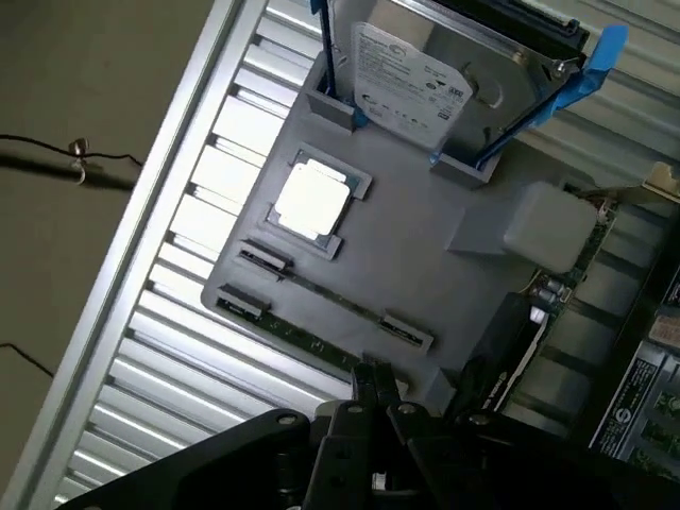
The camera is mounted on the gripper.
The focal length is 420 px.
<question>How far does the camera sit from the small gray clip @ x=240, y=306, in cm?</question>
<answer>28.0</answer>
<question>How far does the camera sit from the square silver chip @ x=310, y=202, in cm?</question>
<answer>28.4</answer>
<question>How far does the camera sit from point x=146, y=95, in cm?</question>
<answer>116.3</answer>
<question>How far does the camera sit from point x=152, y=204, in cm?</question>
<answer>31.5</answer>
